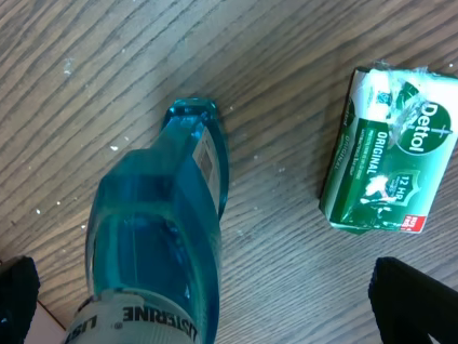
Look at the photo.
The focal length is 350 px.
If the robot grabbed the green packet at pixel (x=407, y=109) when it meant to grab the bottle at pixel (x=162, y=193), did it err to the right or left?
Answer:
right
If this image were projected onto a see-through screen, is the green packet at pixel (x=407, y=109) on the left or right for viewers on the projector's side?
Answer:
right
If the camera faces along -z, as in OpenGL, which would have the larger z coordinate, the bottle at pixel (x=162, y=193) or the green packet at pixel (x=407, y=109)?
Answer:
the bottle
